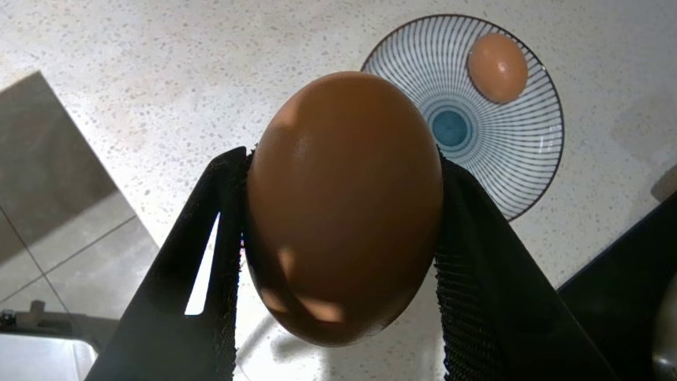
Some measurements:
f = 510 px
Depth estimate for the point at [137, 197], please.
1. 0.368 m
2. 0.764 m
1.
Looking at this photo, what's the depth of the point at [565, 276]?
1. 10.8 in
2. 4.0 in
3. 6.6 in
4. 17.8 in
4.
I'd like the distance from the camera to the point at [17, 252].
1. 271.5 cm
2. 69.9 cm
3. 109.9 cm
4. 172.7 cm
3.
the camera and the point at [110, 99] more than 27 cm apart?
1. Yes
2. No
1.
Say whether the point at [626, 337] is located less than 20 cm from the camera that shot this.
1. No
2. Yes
1.
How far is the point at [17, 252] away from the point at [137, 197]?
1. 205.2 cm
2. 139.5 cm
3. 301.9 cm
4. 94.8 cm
4.
